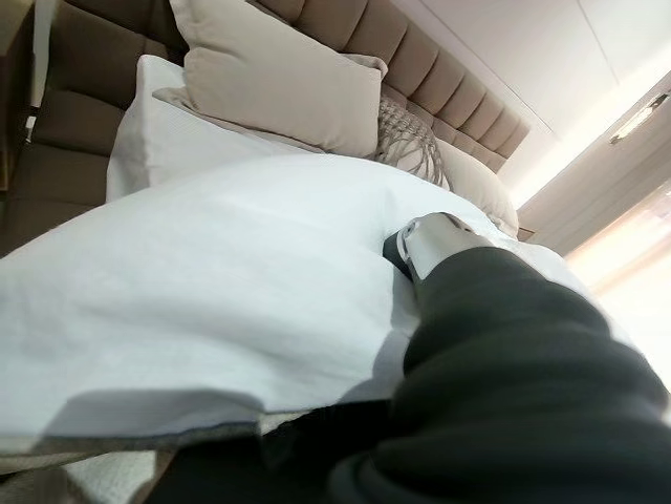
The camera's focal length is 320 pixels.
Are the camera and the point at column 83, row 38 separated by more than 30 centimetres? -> Yes.
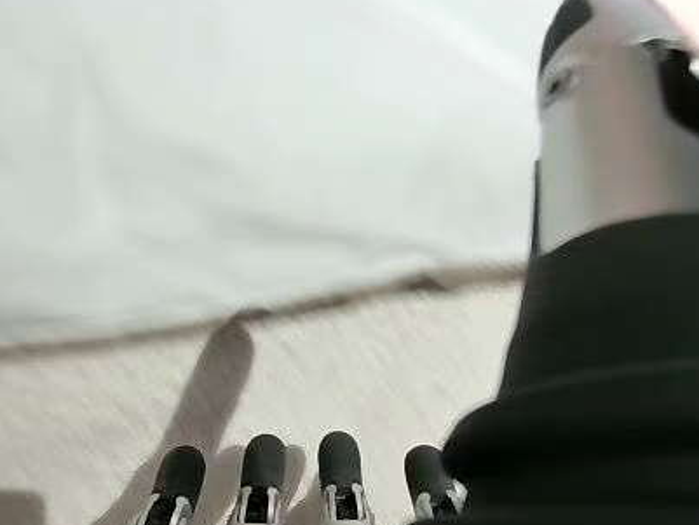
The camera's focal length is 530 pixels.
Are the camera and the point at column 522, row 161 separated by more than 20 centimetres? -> Yes.
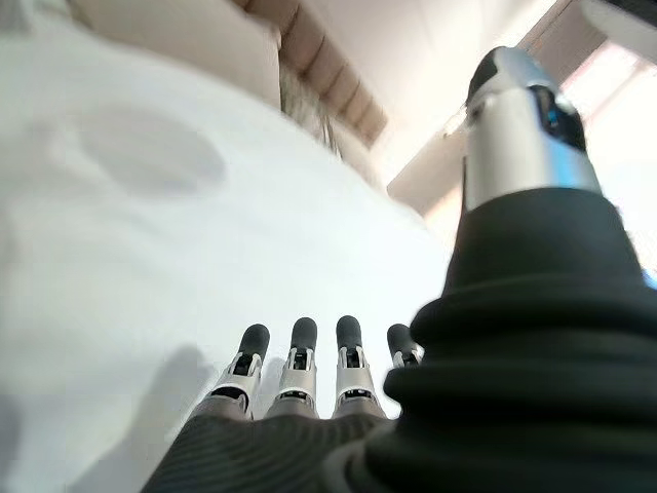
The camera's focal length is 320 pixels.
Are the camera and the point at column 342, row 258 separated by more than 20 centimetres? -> Yes.
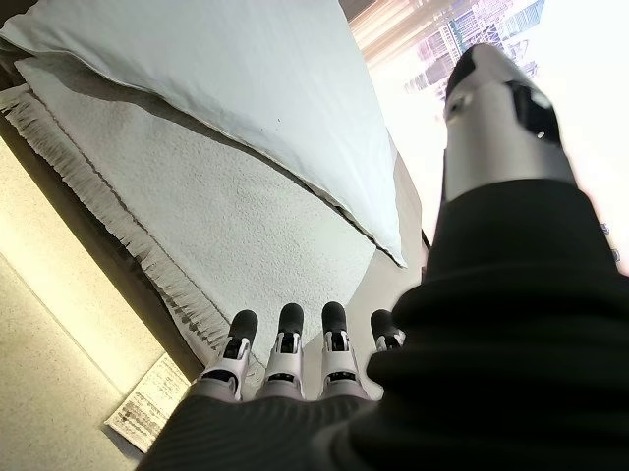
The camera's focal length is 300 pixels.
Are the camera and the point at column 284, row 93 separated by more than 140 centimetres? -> No.
